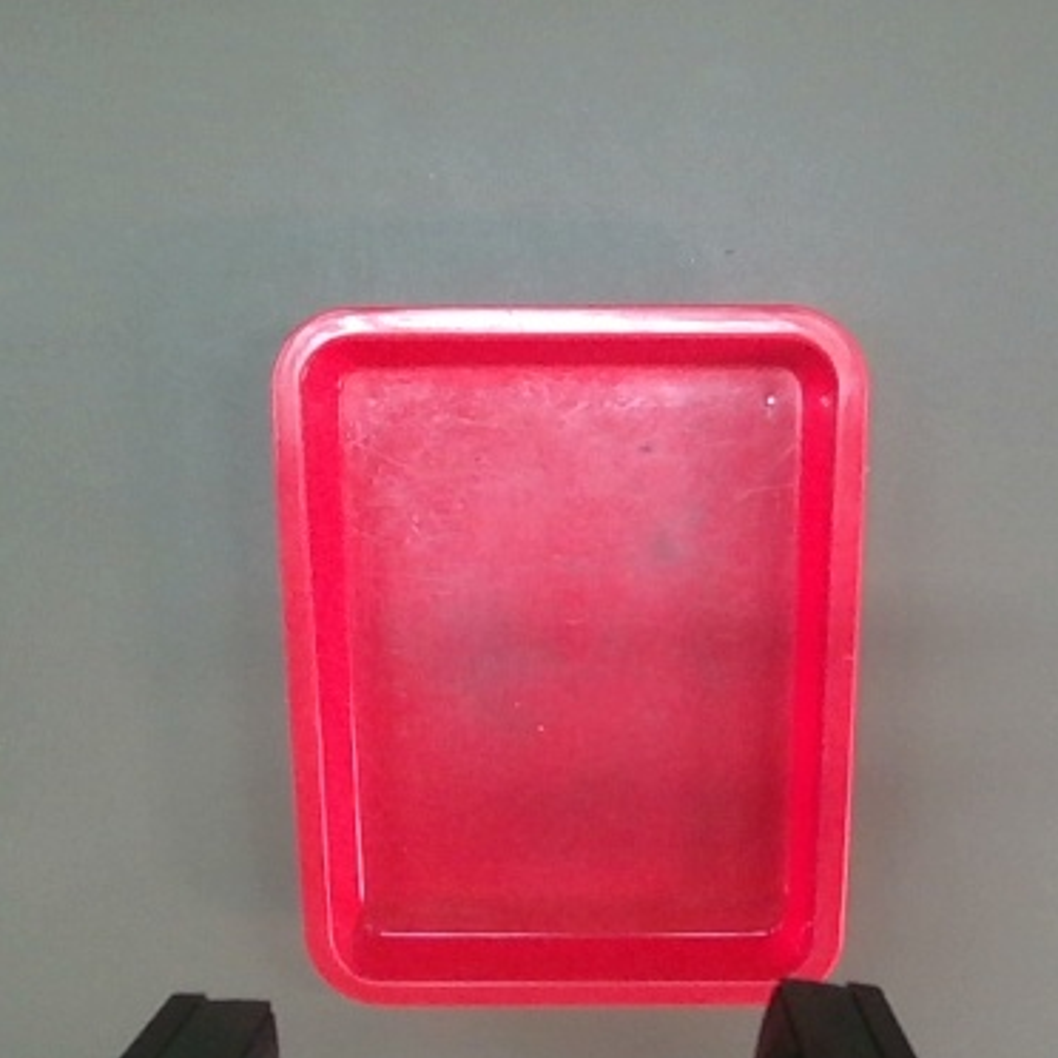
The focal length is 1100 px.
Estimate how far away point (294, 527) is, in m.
0.50
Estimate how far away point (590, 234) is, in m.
0.50
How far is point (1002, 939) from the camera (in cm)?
57.2
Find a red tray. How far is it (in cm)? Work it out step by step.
Location: (573, 527)
Edges: (570, 311), (570, 999)
Size in the image = 999 − 311 = 688 px
True size ≈ 32.8 cm
Depth = focal length × true size ÷ size in the image = 1100 × 32.8 ÷ 688 = 52.4 cm
